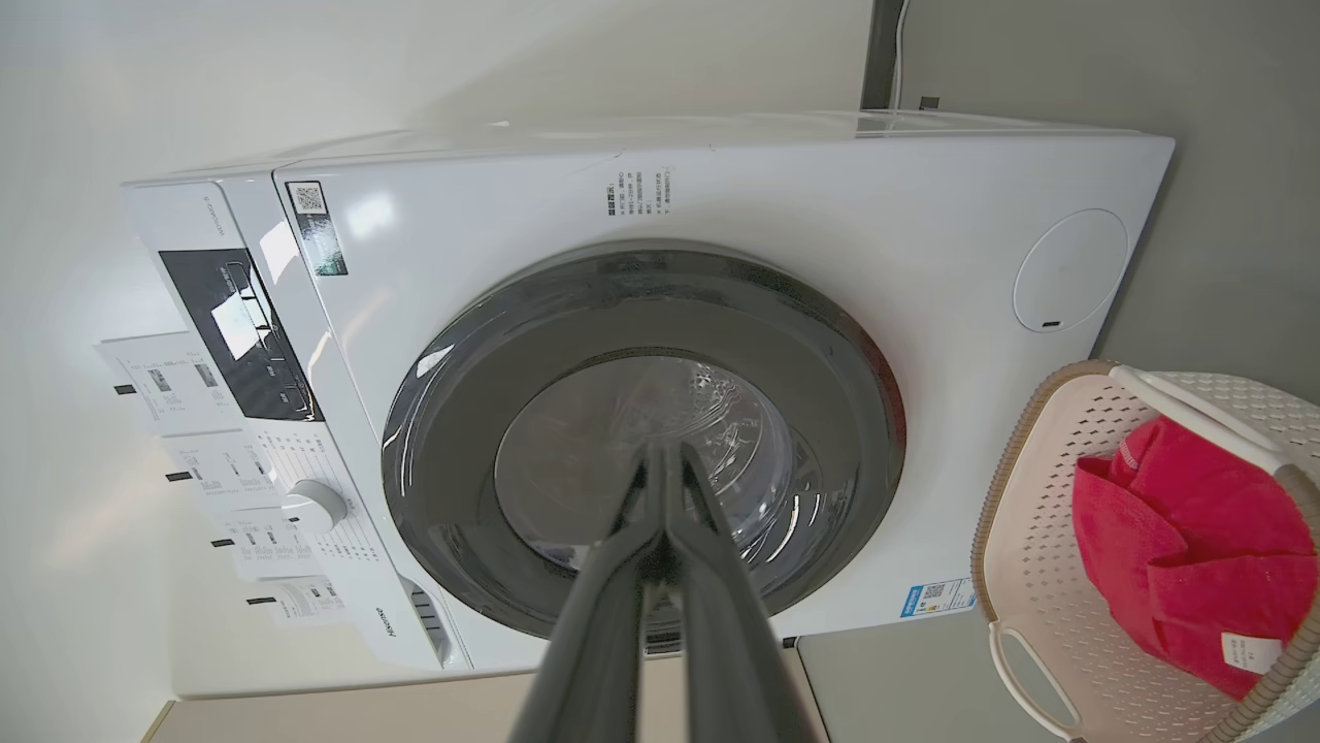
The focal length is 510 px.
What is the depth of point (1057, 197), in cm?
39.0
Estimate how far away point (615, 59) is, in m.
0.646
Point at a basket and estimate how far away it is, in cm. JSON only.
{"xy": [1134, 700], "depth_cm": 38.3}
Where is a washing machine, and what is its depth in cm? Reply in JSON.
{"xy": [795, 290], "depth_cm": 36.8}
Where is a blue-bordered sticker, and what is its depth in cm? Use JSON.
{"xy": [936, 596], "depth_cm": 66.3}
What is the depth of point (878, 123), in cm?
45.7
